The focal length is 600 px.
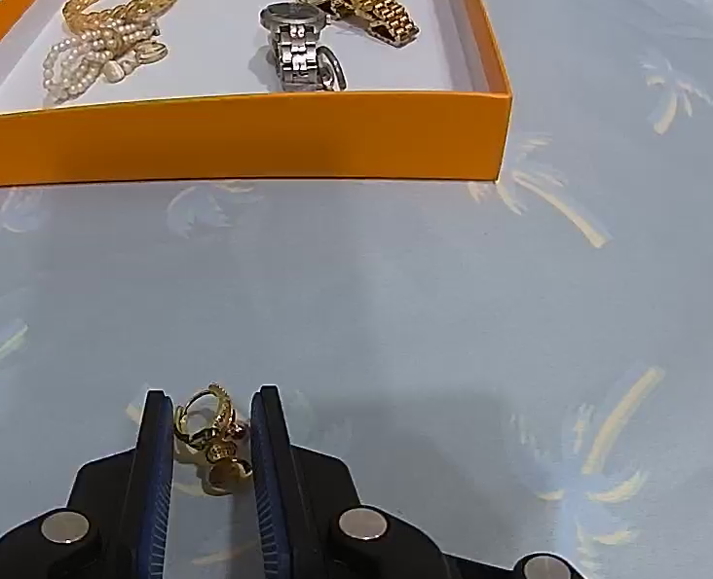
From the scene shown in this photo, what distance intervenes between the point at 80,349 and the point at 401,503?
0.09 m

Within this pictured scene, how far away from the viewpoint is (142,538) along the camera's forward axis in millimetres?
71

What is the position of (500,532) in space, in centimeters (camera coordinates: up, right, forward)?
(-5.1, 3.2, 11.8)

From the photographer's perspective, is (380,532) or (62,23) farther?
(62,23)

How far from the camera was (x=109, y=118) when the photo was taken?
0.16 m

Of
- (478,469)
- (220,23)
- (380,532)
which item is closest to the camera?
(380,532)

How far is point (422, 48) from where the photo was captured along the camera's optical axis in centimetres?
22.6

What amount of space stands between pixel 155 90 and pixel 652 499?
215mm

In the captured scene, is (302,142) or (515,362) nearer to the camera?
(515,362)

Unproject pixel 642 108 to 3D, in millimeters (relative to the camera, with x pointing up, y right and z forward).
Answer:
(65, 112, 204)

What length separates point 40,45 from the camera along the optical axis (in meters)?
0.25

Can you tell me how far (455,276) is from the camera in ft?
0.52

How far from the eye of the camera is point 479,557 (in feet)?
0.38

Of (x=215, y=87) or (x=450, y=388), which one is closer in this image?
(x=450, y=388)

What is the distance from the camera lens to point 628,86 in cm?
21.1

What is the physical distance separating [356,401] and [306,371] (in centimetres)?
1.5

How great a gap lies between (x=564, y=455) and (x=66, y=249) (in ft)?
0.49

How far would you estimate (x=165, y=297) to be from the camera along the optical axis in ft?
0.51

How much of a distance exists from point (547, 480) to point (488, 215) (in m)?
0.08

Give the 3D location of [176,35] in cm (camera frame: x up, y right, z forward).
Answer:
(11.3, -7.6, 24.3)

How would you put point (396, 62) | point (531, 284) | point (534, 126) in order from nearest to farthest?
point (531, 284) < point (534, 126) < point (396, 62)

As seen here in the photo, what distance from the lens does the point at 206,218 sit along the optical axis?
174mm
